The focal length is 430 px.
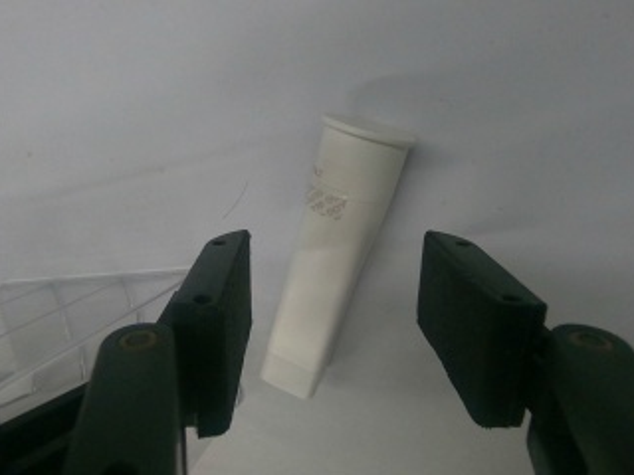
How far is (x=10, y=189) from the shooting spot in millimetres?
179

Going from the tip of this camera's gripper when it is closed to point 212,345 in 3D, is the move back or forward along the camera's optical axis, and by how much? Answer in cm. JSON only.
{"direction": "back", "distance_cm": 4.1}

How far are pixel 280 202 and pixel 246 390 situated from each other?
0.079m

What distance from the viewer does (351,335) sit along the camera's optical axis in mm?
150

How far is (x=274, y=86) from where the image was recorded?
0.445ft

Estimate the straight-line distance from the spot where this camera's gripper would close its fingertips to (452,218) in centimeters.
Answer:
4.5

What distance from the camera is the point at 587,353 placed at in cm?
6.5

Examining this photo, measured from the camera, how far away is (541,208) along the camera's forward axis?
0.405 feet

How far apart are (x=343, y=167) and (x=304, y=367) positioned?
0.213ft

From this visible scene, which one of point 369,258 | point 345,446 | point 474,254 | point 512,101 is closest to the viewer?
point 474,254

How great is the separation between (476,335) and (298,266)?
0.200ft

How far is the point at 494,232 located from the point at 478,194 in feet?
0.040

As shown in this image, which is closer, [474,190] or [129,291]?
[474,190]

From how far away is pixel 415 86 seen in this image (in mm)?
125

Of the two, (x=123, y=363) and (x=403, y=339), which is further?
(x=403, y=339)

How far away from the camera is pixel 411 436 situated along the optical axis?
0.505 ft

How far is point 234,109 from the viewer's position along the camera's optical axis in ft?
0.464

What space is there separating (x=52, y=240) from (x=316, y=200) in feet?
0.430

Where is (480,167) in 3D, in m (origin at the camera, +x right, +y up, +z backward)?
(0.046, 0.020, -0.125)

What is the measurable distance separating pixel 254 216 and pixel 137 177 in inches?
1.96

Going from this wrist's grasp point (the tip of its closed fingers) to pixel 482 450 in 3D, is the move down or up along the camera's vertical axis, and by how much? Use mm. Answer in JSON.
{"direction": "down", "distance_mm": 63}

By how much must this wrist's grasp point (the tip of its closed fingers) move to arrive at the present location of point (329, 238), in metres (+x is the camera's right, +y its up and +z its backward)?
(0.002, 0.008, -0.007)

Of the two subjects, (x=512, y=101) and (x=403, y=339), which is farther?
(x=403, y=339)

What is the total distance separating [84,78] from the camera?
15.5cm

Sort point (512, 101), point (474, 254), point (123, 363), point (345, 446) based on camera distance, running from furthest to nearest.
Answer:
point (345, 446)
point (512, 101)
point (474, 254)
point (123, 363)

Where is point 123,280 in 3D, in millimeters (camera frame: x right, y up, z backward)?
(-81, -18, -174)

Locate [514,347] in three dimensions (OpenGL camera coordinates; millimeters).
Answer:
(32, -18, -72)
